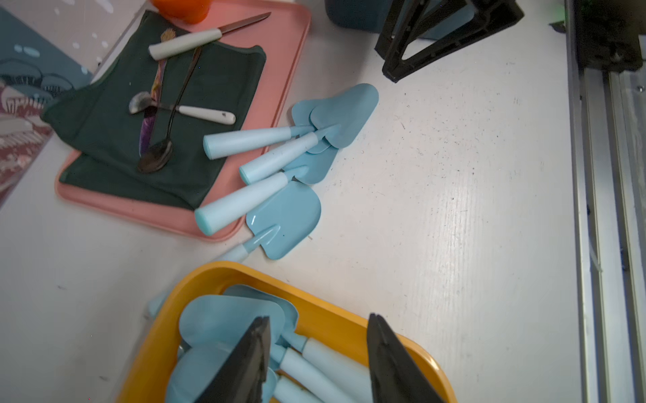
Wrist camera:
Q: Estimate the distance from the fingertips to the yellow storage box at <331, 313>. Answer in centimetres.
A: 9.9 cm
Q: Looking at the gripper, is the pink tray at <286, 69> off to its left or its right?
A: Left
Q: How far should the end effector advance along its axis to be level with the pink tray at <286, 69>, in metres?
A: 0.333 m
